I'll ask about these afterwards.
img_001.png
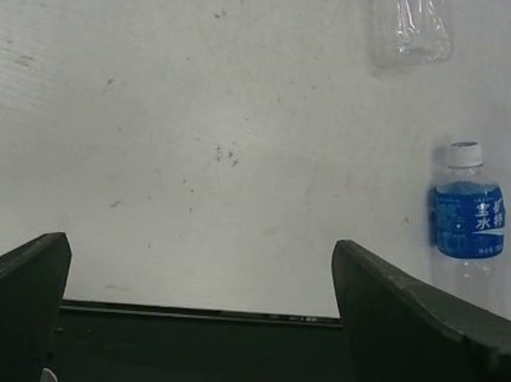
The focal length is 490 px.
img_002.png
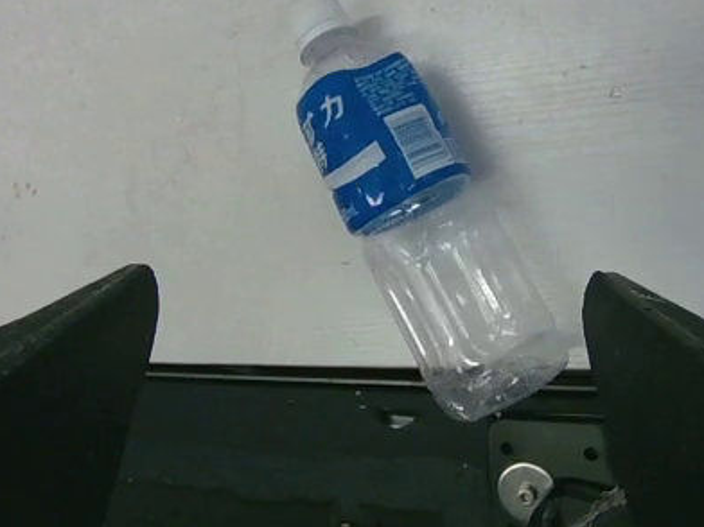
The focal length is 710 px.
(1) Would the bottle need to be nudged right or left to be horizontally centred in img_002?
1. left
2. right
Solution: 1
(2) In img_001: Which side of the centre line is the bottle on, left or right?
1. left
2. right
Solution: 2
